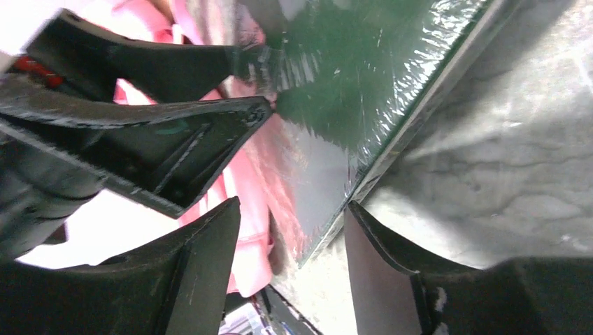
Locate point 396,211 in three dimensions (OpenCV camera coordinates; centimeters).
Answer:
(4.8, 2.3, 15.3)

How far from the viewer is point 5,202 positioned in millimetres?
175

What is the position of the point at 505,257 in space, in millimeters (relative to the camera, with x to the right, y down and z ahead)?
(75, 33, 110)

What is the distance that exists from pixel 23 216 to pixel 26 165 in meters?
0.036

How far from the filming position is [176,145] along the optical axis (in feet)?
0.542

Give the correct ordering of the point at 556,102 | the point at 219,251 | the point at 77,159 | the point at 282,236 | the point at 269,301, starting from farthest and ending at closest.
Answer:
the point at 269,301, the point at 282,236, the point at 77,159, the point at 219,251, the point at 556,102

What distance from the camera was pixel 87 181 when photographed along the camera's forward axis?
18.4 cm

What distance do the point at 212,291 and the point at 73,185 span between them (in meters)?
0.136

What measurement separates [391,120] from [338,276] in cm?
16.6

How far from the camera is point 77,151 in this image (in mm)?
136

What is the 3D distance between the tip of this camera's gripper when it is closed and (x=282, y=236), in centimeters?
19.0

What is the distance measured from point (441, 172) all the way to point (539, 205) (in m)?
0.034

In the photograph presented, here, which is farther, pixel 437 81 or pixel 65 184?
pixel 65 184

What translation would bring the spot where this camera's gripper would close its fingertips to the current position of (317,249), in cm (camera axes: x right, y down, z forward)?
(1.6, 3.7, 5.2)

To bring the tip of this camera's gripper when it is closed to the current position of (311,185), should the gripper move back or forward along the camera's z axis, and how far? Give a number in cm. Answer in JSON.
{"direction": "forward", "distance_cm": 3.0}

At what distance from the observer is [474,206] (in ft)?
0.373

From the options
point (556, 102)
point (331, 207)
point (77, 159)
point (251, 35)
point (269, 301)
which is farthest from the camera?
point (269, 301)

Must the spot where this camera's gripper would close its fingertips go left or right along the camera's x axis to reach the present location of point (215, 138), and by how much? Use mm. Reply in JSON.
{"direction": "left", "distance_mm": 43}

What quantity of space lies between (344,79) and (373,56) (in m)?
0.020

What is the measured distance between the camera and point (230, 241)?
131 millimetres

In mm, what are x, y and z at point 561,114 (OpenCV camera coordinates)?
(70, -14, 81)

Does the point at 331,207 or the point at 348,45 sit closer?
the point at 348,45

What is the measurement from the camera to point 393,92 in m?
0.109

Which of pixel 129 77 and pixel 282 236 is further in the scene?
pixel 282 236

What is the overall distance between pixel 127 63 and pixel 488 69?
0.724ft

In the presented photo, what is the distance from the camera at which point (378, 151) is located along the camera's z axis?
0.123m

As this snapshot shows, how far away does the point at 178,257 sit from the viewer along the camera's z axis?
0.259ft
